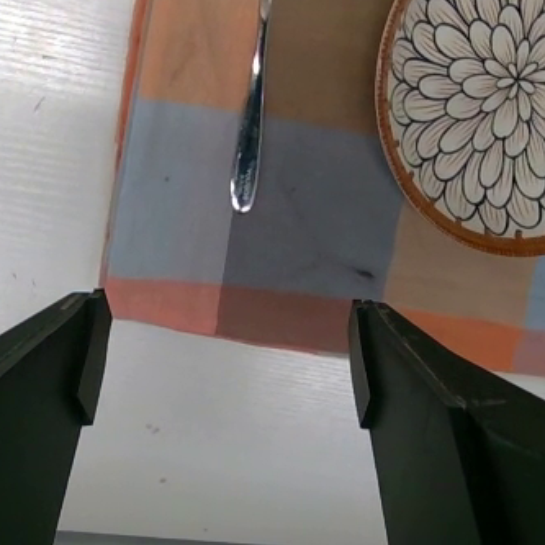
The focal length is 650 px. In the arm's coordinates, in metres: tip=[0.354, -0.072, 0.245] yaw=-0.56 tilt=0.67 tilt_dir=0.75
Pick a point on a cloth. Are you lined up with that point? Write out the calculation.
Cloth: at (333, 234)
Going straight down, the gripper lands at: (160, 178)
Offset right in the image ≈ 0.103 m
Offset up in the image ≈ -0.037 m
Image right, in the arm's axes = (cos(yaw), sin(yaw)) = (cos(-0.56), sin(-0.56)) = (0.847, -0.531)
Image up, in the arm's axes = (-sin(yaw), cos(yaw)) = (0.531, 0.847)
Move = offset right * image right + offset up * image up = 0.103 * (0.847, -0.531) + (-0.037) * (0.531, 0.847) = (0.068, -0.086) m
Target = tip + move = (0.354, -0.072) + (0.068, -0.086) = (0.422, -0.158) m
Length of the move = sqrt(0.068^2 + (-0.086)^2) = 0.110 m
Lined up (within 0.02 m)? 0.110 >= 0.02, so no
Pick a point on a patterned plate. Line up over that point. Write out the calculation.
Patterned plate: at (542, 61)
Going straight down, the gripper lands at: (160, 178)
Offset right in the image ≈ 0.229 m
Offset up in the image ≈ 0.068 m
Image right, in the arm's axes = (cos(yaw), sin(yaw)) = (cos(-0.56), sin(-0.56)) = (0.847, -0.531)
Image up, in the arm's axes = (-sin(yaw), cos(yaw)) = (0.531, 0.847)
Move = offset right * image right + offset up * image up = 0.229 * (0.847, -0.531) + 0.068 * (0.531, 0.847) = (0.230, -0.064) m
Target = tip + move = (0.354, -0.072) + (0.230, -0.064) = (0.584, -0.136) m
Length of the move = sqrt(0.230^2 + (-0.064)^2) = 0.239 m
Lined up before moving (within 0.02 m)? 0.239 >= 0.02, so no
